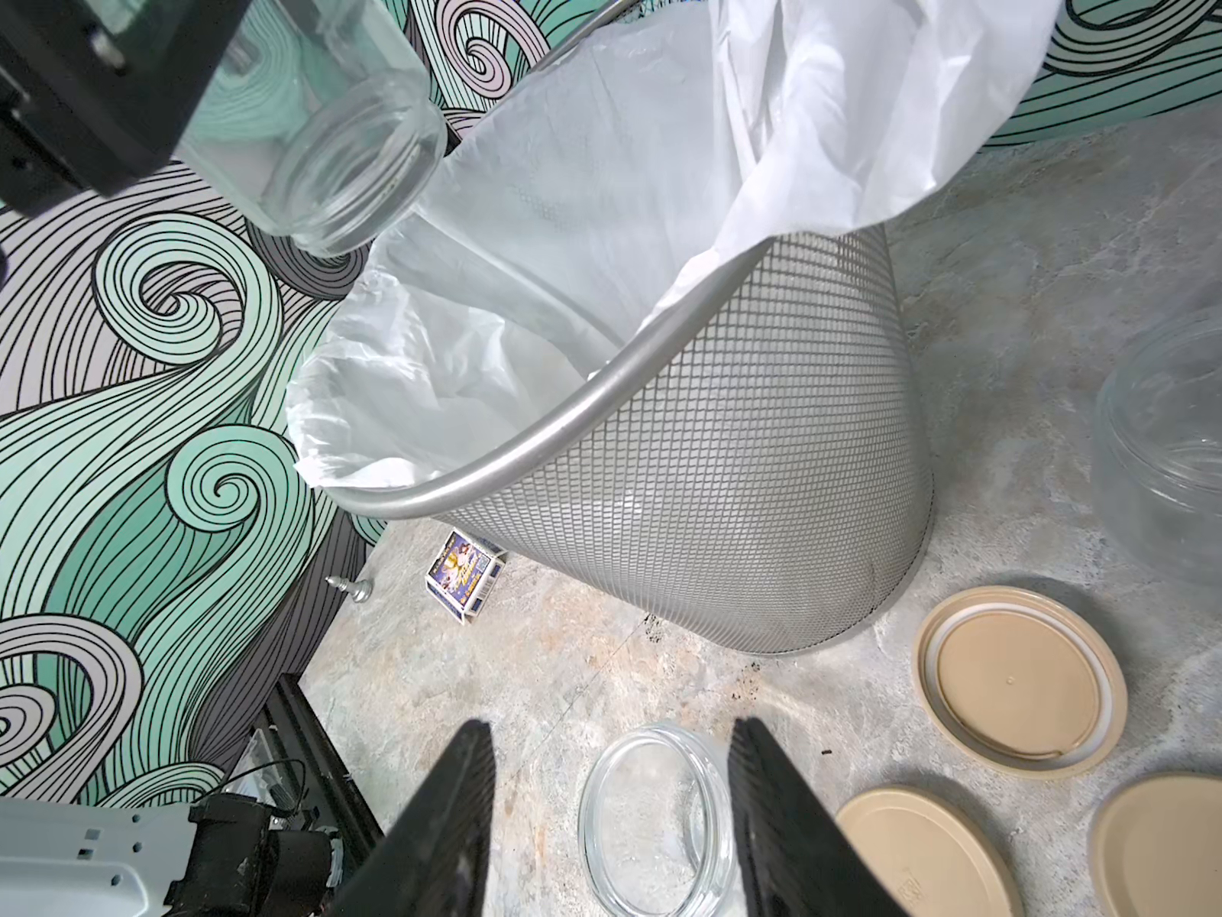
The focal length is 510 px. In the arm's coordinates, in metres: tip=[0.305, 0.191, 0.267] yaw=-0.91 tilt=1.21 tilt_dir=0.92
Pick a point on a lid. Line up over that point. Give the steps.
Lid: at (1020, 682)
Spot straight below the gripper: (886, 841)
Gap right in the picture ≈ 0.082 m
Gap up in the picture ≈ 0.059 m
Picture right, in the arm's axes = (cos(yaw), sin(yaw)) = (cos(-0.91), sin(-0.91)) = (0.614, -0.790)
Picture up, in the arm's axes = (-sin(yaw), cos(yaw)) = (0.790, 0.614)
Move = gap right × picture right + gap up × picture up = 0.082 × (0.614, -0.790) + 0.059 × (0.790, 0.614) = (0.097, -0.029) m
Target = tip + move = (0.305, 0.191) + (0.097, -0.029) = (0.402, 0.162) m
Length of the move = √(0.097² + (-0.029)²) = 0.101 m
Lined up to begin with (within 0.02 m)? 0.101 ≥ 0.02, so no
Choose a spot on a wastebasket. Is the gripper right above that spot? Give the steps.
Wastebasket: at (720, 485)
Spot straight below the gripper: (886, 841)
Gap right in the picture ≈ 0.012 m, ignoring height (the point only appears left of the landing spot because of the viewpoint)
Gap up in the picture ≈ 0.079 m
Picture right, in the arm's axes = (cos(yaw), sin(yaw)) = (cos(-0.91), sin(-0.91)) = (0.614, -0.790)
Picture up, in the arm's axes = (-sin(yaw), cos(yaw)) = (0.790, 0.614)
Move = gap right × picture right + gap up × picture up = 0.012 × (0.614, -0.790) + 0.079 × (0.790, 0.614) = (0.070, 0.039) m
Target = tip + move = (0.305, 0.191) + (0.070, 0.039) = (0.375, 0.230) m
Length of the move = √(0.070² + 0.039²) = 0.080 m
Lined up (within 0.02 m)? 0.080 ≥ 0.02, so no
